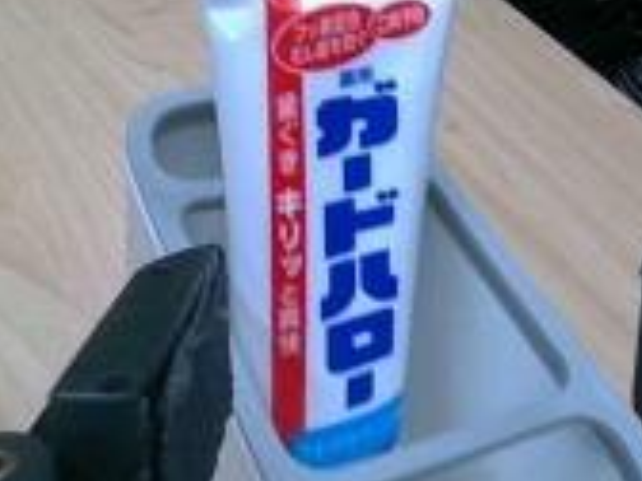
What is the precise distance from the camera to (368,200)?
0.550 feet

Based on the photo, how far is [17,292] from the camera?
30.3 cm

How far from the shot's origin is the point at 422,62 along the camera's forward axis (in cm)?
16.1

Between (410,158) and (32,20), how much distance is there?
311 millimetres

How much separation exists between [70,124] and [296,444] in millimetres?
238

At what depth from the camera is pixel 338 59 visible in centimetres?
15.5

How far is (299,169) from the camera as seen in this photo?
0.529 feet

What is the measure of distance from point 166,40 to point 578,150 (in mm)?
221

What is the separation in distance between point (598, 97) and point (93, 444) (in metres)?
0.450

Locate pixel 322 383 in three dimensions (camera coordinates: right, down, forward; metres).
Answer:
(0.001, 0.031, 0.179)

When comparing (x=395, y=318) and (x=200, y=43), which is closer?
(x=395, y=318)

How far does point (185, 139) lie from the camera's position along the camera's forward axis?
0.205 m

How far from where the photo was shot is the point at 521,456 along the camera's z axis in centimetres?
18.7

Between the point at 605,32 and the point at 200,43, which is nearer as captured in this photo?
the point at 200,43

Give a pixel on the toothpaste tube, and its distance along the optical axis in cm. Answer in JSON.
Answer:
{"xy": [330, 204], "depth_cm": 16.5}

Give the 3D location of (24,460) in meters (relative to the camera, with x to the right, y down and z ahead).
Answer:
(-0.022, 0.017, 0.064)

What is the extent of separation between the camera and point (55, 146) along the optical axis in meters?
0.360

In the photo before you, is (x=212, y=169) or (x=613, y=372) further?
(x=613, y=372)
